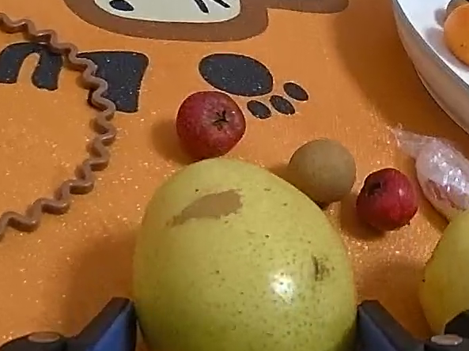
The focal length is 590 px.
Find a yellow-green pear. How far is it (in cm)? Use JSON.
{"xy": [243, 295], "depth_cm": 12.6}
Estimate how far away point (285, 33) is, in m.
0.32
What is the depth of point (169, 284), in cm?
13.2
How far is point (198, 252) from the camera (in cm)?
13.1
